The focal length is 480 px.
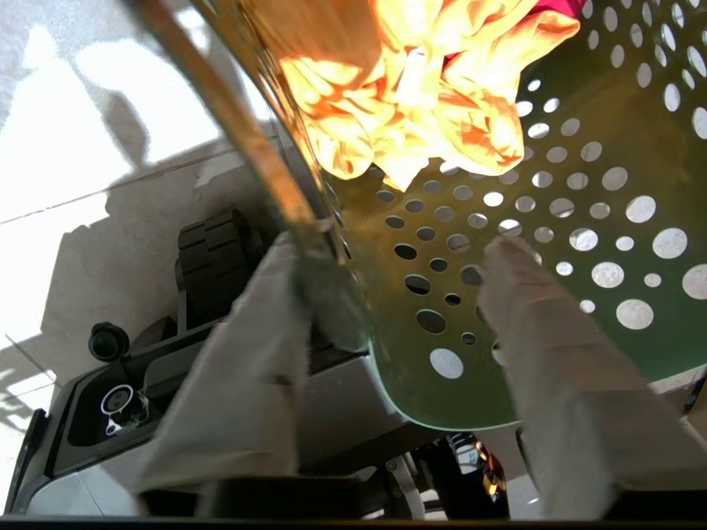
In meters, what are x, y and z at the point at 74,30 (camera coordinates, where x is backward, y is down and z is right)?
(-0.378, -0.186, -0.222)

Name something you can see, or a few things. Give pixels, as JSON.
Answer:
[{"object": "basket wall", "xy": [624, 148]}, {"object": "yellow garment", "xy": [417, 96]}]

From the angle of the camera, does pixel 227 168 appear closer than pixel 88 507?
No

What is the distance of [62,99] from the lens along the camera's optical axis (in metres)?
0.400

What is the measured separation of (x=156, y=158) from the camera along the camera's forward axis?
452 millimetres

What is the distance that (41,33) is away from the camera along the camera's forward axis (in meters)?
0.372

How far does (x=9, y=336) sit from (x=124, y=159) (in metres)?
0.258

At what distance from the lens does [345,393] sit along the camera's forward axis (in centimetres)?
31.3

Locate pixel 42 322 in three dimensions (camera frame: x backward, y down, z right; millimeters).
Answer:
(-525, 63, -344)

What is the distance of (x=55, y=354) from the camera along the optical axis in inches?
21.83

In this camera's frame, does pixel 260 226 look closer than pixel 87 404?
No

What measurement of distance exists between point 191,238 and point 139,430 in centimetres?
18.5

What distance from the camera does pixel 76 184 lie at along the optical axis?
0.441 metres

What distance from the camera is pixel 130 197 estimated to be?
46.5cm

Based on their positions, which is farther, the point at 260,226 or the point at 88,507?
the point at 260,226

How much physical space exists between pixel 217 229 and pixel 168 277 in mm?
141

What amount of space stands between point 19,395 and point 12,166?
1.031 feet

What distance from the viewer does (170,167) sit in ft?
1.510
